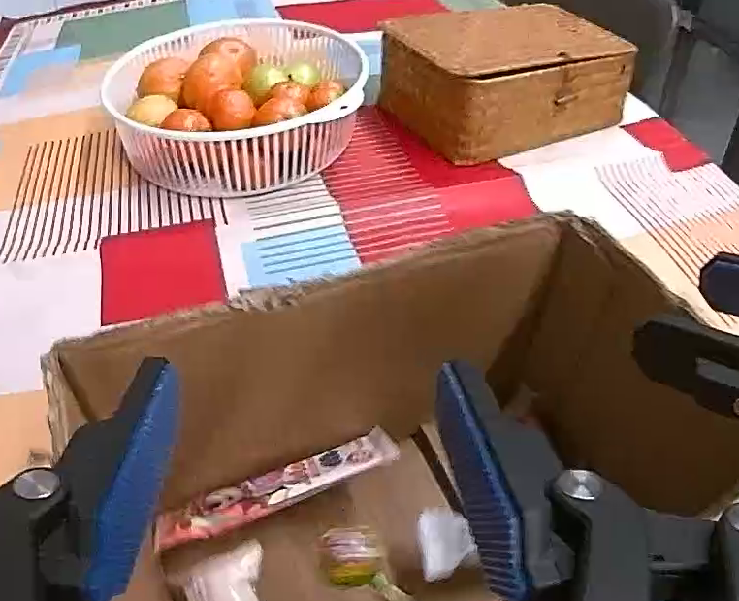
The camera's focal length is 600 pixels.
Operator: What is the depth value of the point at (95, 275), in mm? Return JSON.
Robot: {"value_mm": 427}
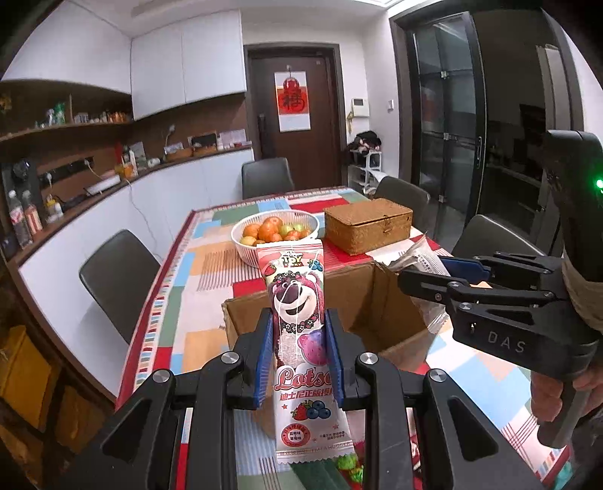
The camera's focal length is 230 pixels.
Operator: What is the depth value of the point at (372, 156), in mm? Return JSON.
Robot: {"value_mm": 2067}
